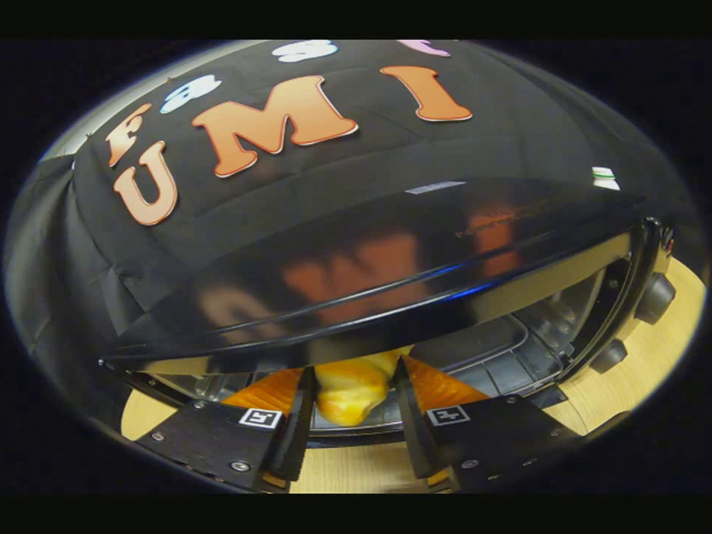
The segment joining the spot at pixel [343, 396] and the golden-yellow bread roll seen at [348, 397] has a length of 0.1 inches.
The distance from the camera to the spot at pixel [350, 406] is 4.2 inches.
The spot at pixel [355, 415] appears at a camera distance of 4.2 inches.
Comparing the spot at pixel [230, 382] and the spot at pixel [343, 396], the smaller distance from the camera belongs to the spot at pixel [343, 396].
The golden-yellow bread roll seen at [348, 397] is at a depth of 4.3 inches.
